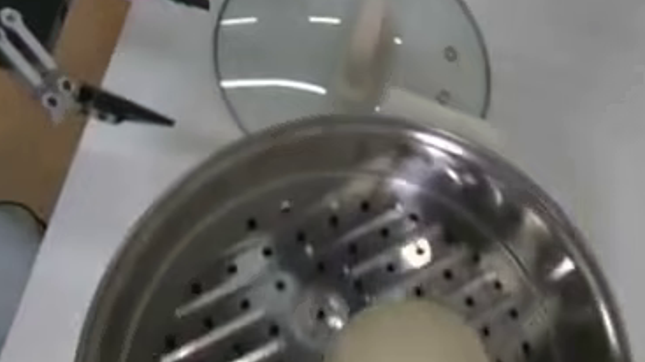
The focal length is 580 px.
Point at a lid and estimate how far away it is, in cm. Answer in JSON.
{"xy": [310, 60], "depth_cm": 56.9}
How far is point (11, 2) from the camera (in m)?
0.338
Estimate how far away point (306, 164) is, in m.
0.346
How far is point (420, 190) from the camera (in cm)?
36.7
